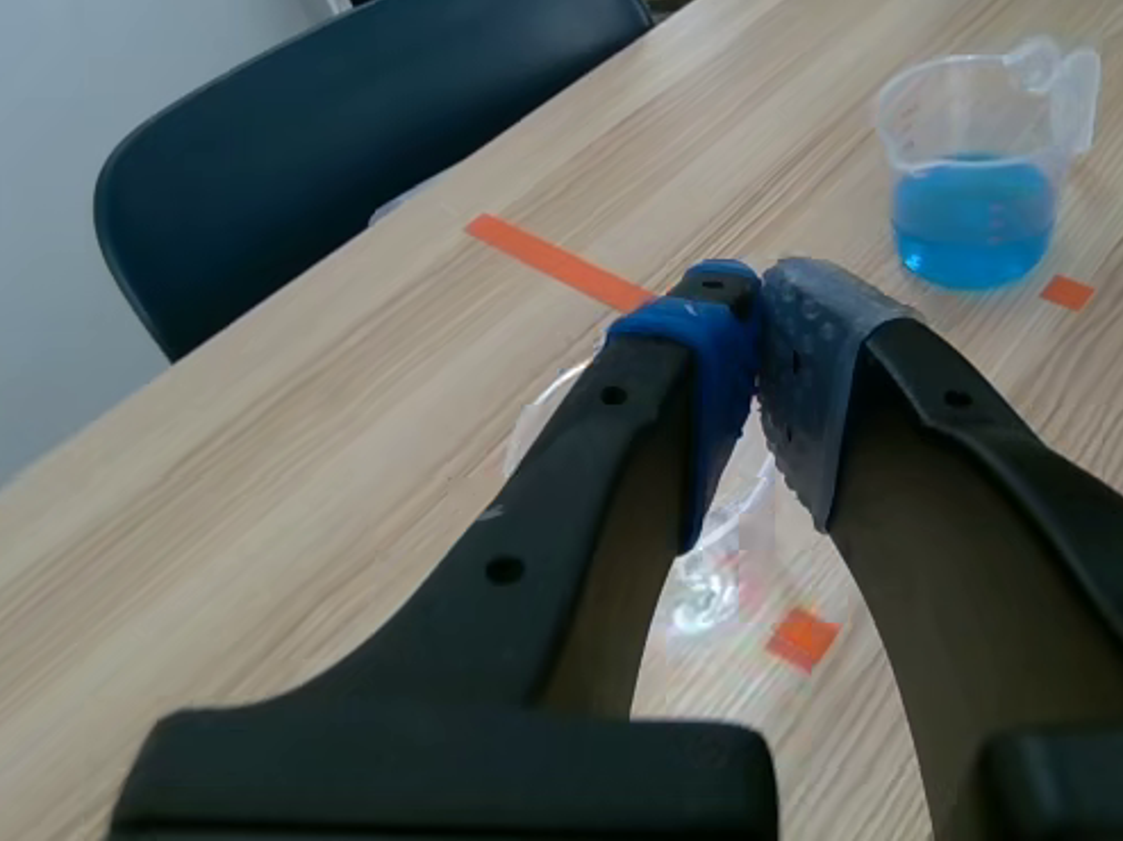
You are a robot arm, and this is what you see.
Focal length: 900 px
The blue solution at column 976, row 214 width? Tell me briefly.
roughly 7.3cm

please estimate depth for the blue solution at column 976, row 214
Tell me briefly.
Close to 40.8cm.

